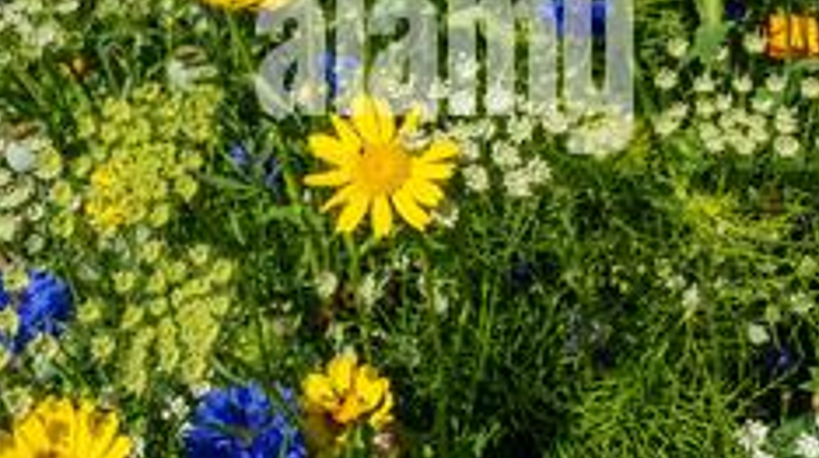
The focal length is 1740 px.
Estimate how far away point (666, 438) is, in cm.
61.6
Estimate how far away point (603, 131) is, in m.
0.601
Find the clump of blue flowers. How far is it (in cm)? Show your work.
Position in the image: (243, 442)
Endpoints: (183, 449), (302, 438)
Size in the image = √((302 − 183)² + (449 − 438)²) = 120 px
True size ≈ 3.8 cm
Distance from the camera = focal length × true size / size in the image = 1740 × 3.8 / 120 = 55.1 cm
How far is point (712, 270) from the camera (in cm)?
63.5
